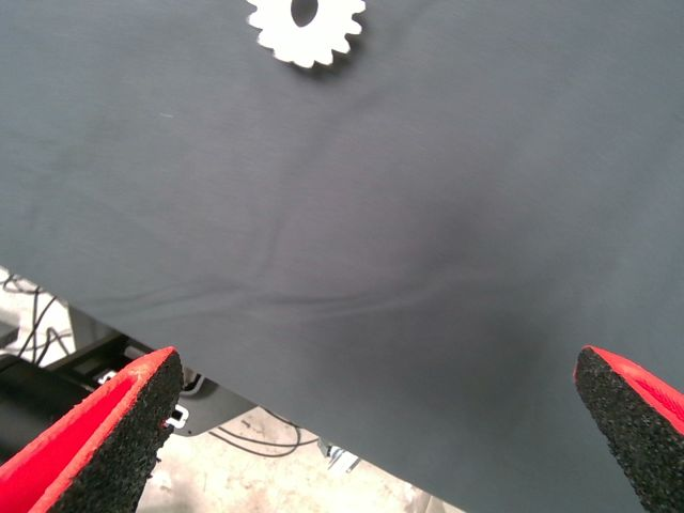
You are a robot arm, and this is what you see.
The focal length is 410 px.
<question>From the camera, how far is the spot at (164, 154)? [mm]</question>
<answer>approx. 201 millimeters</answer>
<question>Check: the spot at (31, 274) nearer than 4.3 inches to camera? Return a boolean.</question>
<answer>false</answer>
